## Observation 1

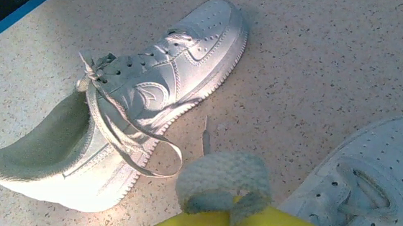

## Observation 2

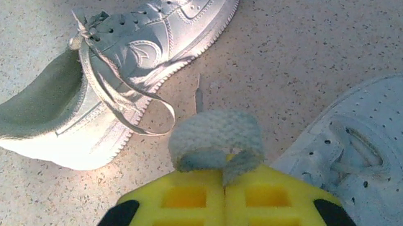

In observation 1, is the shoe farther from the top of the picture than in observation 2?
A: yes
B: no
A: yes

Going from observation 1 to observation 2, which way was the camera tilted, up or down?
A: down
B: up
A: down

